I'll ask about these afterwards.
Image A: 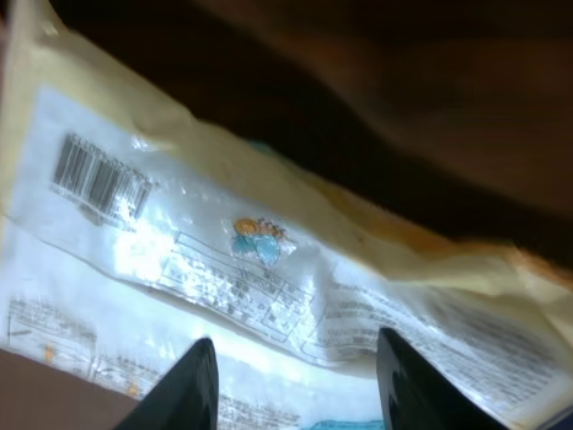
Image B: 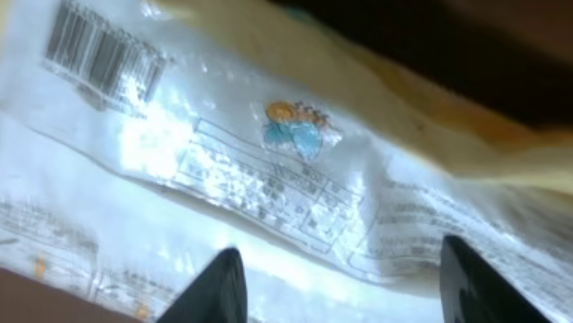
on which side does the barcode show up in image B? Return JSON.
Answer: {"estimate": "left"}
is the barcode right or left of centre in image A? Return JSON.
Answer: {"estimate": "left"}
